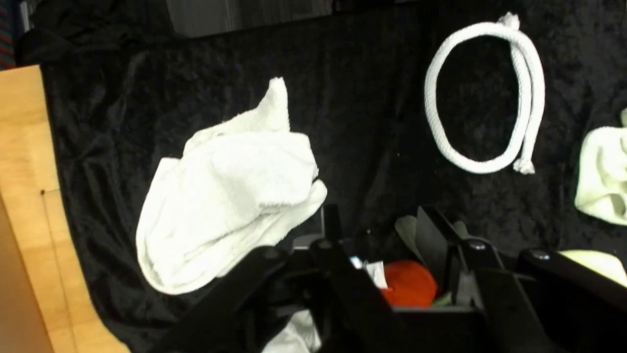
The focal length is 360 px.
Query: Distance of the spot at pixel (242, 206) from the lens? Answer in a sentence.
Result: The distance from the camera to the spot at pixel (242, 206) is 35.7 cm.
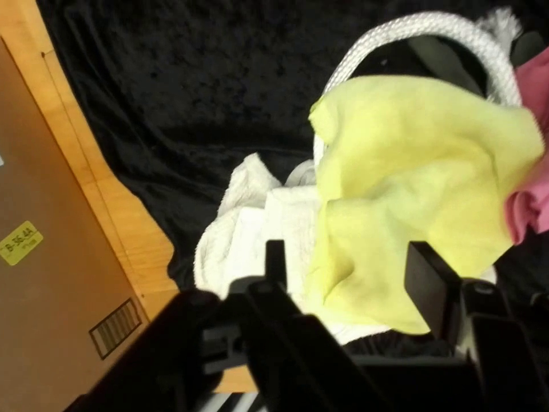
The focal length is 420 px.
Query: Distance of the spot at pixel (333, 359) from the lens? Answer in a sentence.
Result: The distance from the camera to the spot at pixel (333, 359) is 8.8 cm.
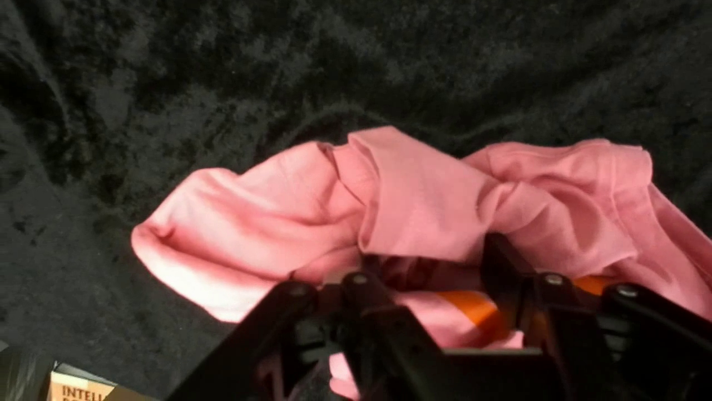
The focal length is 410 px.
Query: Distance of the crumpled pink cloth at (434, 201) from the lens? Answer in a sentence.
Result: The distance from the camera to the crumpled pink cloth at (434, 201) is 15.7 cm.
